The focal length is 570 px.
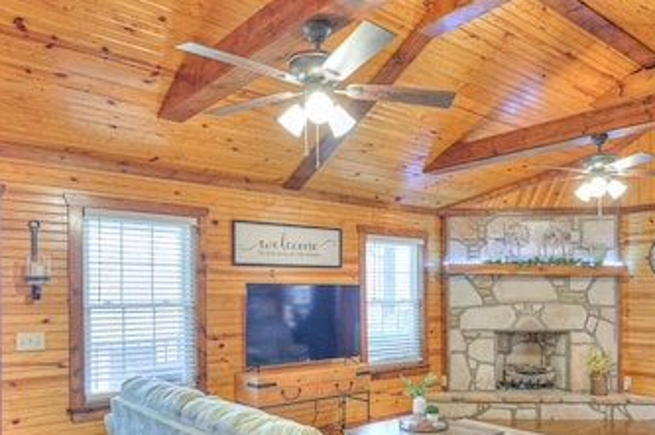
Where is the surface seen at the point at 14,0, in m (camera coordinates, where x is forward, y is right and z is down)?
(3.32, -1.62, -1.11)

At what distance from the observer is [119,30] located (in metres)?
3.62

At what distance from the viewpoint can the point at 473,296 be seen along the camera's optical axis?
6.69m

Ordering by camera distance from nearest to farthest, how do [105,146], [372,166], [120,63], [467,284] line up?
[120,63]
[105,146]
[372,166]
[467,284]

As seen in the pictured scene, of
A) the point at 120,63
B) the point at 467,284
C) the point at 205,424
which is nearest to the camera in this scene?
the point at 205,424

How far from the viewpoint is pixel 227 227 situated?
5.30 meters

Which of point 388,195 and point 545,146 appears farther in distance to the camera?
point 388,195

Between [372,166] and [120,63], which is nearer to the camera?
[120,63]

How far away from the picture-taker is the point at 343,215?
240 inches

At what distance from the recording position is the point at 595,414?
590cm

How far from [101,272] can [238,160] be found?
4.86 ft

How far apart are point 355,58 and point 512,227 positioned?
185 inches

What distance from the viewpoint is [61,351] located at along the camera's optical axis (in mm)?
4349

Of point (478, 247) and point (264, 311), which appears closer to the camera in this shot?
point (264, 311)

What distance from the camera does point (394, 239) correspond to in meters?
6.48

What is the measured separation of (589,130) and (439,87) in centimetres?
124

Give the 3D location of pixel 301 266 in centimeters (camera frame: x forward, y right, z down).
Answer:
(572, -24, 51)

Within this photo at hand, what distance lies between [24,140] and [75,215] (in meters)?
0.61

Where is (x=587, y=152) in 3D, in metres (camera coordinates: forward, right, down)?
(6.28, 2.93, -0.71)

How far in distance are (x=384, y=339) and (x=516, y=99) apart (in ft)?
9.44

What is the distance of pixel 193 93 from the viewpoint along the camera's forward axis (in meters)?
3.84

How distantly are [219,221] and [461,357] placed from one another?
10.9 ft

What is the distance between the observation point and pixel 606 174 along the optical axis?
185 inches
